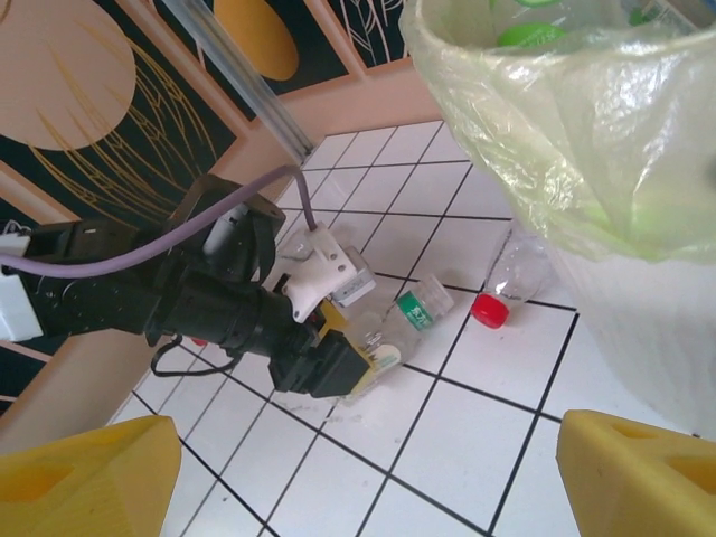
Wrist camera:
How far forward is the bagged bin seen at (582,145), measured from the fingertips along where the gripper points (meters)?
0.053 meters or so.
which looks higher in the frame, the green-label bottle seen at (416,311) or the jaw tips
In the frame, the green-label bottle seen at (416,311) appears higher than the jaw tips.
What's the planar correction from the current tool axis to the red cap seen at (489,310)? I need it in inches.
To line the gripper up with the red cap seen at (489,310) in its own frame, it should move 4.4 inches to the right and 5.1 inches down.
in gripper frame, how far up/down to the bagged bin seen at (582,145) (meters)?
The up/down offset of the bagged bin seen at (582,145) from the tool axis, in the end effector's frame, is 0.050 meters up.
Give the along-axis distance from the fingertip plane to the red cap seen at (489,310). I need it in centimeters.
Looks like 26.6 centimeters.
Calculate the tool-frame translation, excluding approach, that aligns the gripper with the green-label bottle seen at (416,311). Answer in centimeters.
Move the gripper 5.6 centimeters to the right and 16.0 centimeters down.
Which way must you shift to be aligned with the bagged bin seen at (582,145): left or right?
Pretty sure it's right.
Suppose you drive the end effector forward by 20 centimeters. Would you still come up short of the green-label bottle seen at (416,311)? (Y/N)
Y
